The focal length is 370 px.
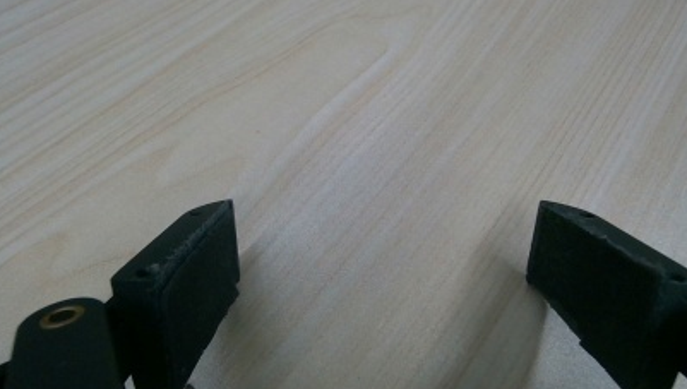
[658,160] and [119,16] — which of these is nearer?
[658,160]

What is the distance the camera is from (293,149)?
4.85 inches

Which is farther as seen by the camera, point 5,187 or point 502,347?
point 5,187

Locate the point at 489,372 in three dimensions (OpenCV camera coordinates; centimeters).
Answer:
(3.6, 4.4, 9.0)

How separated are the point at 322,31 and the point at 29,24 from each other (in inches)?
4.79

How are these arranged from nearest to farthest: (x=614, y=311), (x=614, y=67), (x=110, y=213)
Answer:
(x=614, y=311) < (x=110, y=213) < (x=614, y=67)

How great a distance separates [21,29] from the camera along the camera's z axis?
0.155 meters

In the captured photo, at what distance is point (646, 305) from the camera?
60 millimetres

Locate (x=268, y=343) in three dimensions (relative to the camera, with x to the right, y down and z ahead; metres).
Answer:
(-0.019, 0.038, 0.095)

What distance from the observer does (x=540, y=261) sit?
85mm

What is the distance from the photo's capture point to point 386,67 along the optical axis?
141 mm

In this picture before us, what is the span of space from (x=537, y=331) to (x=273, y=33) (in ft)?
0.458

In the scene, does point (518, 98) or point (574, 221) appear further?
point (518, 98)

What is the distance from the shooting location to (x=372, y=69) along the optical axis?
0.461 feet

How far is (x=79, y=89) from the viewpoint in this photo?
138 mm

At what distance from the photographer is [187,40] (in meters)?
0.150

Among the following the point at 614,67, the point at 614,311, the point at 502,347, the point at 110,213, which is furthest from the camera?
the point at 614,67

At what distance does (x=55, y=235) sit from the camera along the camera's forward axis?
0.110 meters

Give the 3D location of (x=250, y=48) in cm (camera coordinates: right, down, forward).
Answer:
(-3.6, -5.7, 14.7)

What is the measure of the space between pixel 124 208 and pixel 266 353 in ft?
0.207

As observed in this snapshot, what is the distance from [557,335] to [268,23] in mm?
150

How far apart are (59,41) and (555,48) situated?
7.80 inches
